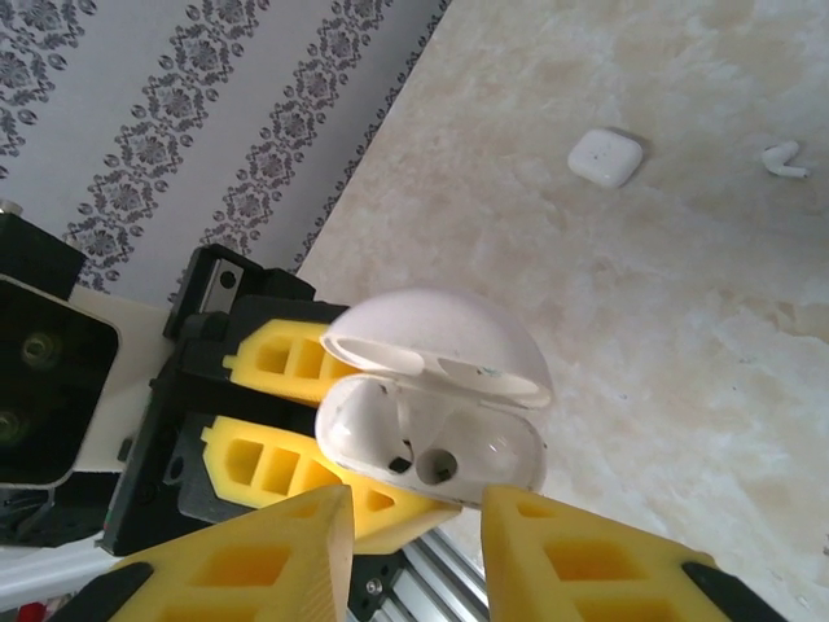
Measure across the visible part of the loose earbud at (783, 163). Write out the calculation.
Actual span ≈ 2.4 cm
Endpoints: (777, 145), (788, 176)
Span in the image = √((788 - 777)² + (176 - 145)²) = 33 px
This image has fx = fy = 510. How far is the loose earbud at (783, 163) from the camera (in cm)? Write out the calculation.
Depth = focal length · actual span / span in the image = 510 · 2.4 / 33 = 37.1 cm
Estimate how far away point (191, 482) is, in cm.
13.4
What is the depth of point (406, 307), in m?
0.10
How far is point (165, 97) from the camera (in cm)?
55.3
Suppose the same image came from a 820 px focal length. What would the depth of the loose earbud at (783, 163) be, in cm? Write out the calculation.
Depth = focal length · actual span / span in the image = 820 · 2.4 / 33 = 59.6 cm
